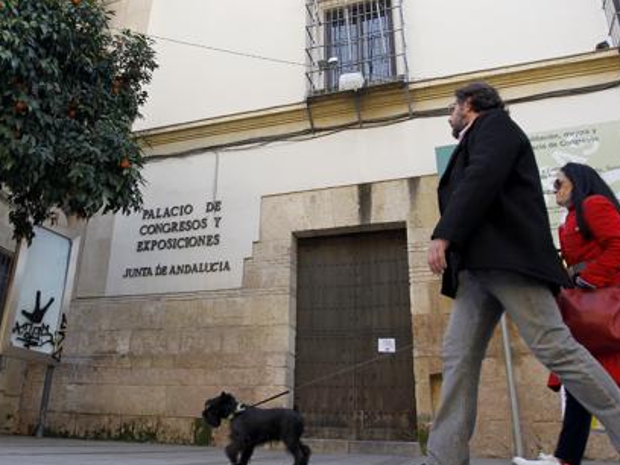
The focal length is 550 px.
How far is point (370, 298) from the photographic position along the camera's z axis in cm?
746

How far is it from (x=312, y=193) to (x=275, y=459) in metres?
3.78

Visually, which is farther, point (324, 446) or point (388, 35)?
point (388, 35)

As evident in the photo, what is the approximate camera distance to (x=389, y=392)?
699 cm

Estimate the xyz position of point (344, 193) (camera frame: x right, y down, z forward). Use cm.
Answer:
(45, -53, 766)

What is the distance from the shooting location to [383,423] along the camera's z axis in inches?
271

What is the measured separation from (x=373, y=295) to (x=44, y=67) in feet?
15.9

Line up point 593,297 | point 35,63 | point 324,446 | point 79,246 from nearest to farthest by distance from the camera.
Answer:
1. point 593,297
2. point 35,63
3. point 324,446
4. point 79,246

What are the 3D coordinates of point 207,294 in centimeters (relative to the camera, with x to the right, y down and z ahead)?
(-143, 86, 753)

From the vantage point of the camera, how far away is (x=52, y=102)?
5.65 metres

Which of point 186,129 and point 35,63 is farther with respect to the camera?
point 186,129

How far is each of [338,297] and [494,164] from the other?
17.4 feet

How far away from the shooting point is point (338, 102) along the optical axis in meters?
8.01

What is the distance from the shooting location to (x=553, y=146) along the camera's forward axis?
23.4ft

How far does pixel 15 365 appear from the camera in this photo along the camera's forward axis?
26.7 ft

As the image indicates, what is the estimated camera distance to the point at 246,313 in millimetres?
7308

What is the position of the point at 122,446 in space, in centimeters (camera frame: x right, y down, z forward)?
(-222, 253, 628)

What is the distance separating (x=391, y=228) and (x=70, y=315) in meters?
4.93

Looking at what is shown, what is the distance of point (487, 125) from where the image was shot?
256cm

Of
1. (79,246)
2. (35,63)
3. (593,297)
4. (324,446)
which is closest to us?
(593,297)

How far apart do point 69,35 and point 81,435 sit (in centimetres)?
524

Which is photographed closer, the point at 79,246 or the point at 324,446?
the point at 324,446

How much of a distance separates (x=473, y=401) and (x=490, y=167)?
0.99m
